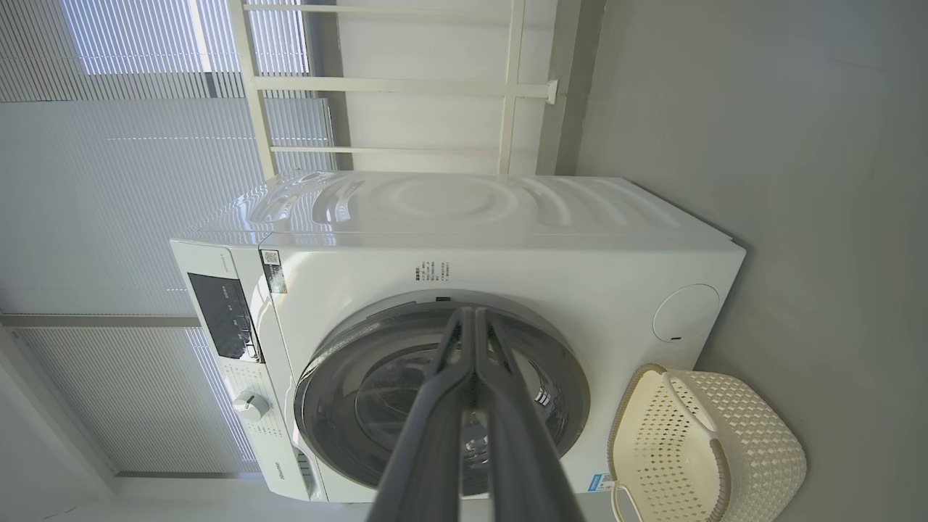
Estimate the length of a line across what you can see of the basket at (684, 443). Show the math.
True span: about 29.3 cm
Endpoints: (609, 443), (798, 443)
Span in the image = 798 - 609 = 189 px
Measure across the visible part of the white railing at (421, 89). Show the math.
True span: about 92.8 cm
Endpoints: (244, 89), (556, 89)
Span in the image = 556 - 244 = 312 px
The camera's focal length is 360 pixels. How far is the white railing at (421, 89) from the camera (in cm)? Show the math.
Distance = focal length * true span / span in the image = 360 * 92.8 / 312 = 107.1 cm
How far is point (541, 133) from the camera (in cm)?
117.7
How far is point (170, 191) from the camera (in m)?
1.31
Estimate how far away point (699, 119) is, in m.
0.61
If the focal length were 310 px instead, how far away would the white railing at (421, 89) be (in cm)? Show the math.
Distance = focal length * true span / span in the image = 310 * 92.8 / 312 = 92.2 cm
